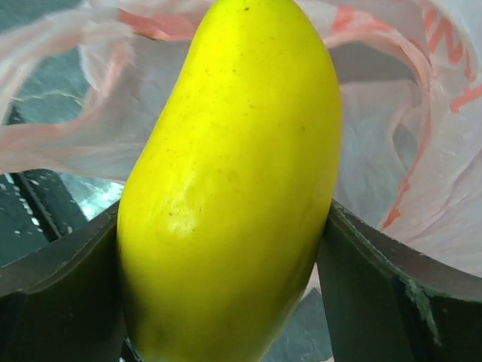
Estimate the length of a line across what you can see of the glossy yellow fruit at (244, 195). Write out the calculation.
Physical size ~ 5.4 cm
Endpoints: (144, 149), (321, 231)
Size in pixels = sqrt((321 - 144)**2 + (231 - 149)**2) = 195 px
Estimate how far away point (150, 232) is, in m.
0.099
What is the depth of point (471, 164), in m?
0.173
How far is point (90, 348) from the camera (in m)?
0.092
